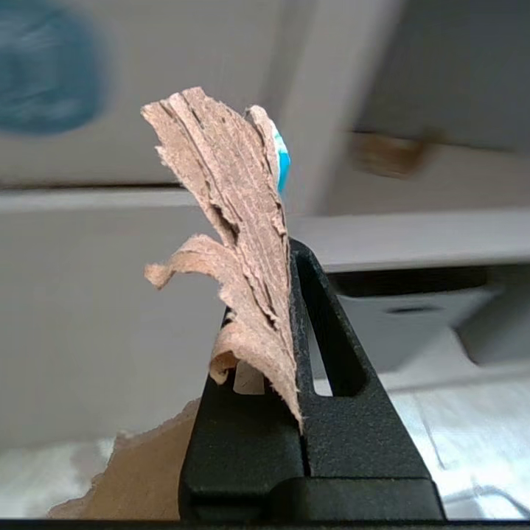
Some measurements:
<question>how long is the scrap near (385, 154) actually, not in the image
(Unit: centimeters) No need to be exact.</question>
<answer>10 cm</answer>
